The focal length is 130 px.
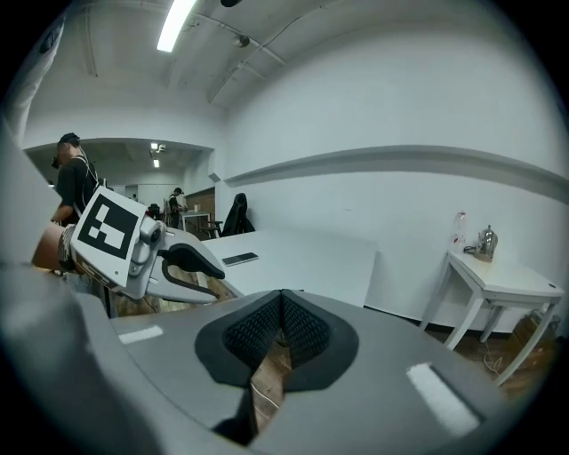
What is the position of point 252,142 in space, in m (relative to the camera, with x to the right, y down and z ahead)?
(-0.460, -1.209, 1.738)

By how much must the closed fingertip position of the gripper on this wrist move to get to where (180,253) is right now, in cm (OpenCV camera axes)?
(-15.7, -0.9, 7.0)

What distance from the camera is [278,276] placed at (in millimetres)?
478

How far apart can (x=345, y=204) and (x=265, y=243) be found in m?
0.796

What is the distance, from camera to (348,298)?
0.350m

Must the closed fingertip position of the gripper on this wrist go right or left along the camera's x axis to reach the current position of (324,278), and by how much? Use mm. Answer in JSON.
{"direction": "right", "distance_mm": 153}

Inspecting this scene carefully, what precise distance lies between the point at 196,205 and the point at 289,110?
421.1 cm

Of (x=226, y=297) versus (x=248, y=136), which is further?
(x=248, y=136)

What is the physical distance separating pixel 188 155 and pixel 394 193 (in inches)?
256.09

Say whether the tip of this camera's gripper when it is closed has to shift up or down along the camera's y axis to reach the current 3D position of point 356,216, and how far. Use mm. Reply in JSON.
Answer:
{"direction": "up", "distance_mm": 136}

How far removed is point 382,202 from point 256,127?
1.862 metres

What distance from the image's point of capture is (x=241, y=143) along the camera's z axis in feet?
6.362

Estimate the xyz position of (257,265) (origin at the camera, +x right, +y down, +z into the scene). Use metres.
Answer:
(-0.119, 0.174, 0.568)

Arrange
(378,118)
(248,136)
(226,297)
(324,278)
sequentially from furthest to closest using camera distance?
(248,136) > (226,297) > (378,118) > (324,278)

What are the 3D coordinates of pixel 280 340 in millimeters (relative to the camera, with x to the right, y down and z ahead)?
(-31, 876, 833)

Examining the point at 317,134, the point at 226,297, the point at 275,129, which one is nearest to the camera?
the point at 317,134

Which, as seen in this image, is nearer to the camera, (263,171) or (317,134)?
(317,134)

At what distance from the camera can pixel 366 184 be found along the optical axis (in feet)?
3.311

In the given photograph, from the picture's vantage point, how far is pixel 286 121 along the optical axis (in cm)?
129.8

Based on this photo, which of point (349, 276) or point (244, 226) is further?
point (244, 226)

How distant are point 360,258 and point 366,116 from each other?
41.87 inches

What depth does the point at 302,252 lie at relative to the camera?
73.0 centimetres

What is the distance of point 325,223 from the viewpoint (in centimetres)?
131.0

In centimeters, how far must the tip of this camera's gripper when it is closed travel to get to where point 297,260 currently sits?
53.1

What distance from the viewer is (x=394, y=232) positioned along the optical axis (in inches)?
35.22

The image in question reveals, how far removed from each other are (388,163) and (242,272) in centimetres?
127.0

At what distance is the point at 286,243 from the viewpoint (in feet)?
2.999
